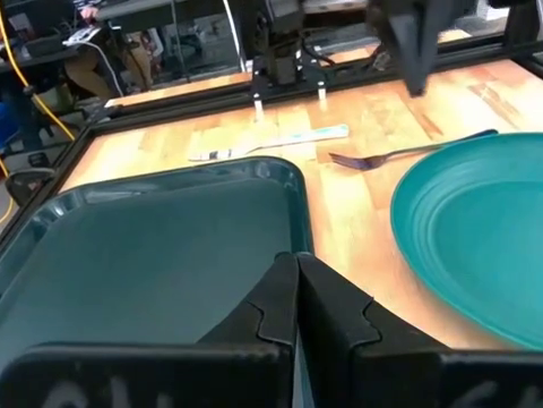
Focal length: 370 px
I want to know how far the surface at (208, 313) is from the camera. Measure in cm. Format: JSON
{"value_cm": 32.2}
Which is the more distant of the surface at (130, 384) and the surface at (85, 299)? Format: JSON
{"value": "surface at (85, 299)"}
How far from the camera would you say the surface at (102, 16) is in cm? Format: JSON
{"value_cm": 93.1}
